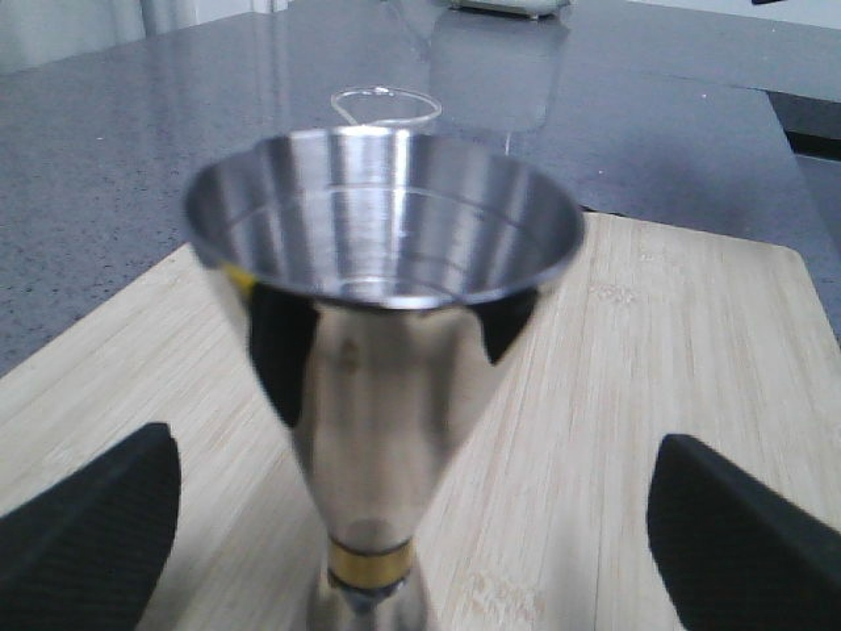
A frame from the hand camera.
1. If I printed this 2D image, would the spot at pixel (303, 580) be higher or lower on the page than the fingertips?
The spot at pixel (303, 580) is lower in the 2D image.
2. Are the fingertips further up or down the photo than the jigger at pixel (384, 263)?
The fingertips are further down in the photo.
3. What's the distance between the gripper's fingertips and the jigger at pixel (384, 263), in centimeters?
The jigger at pixel (384, 263) is 4.1cm away.
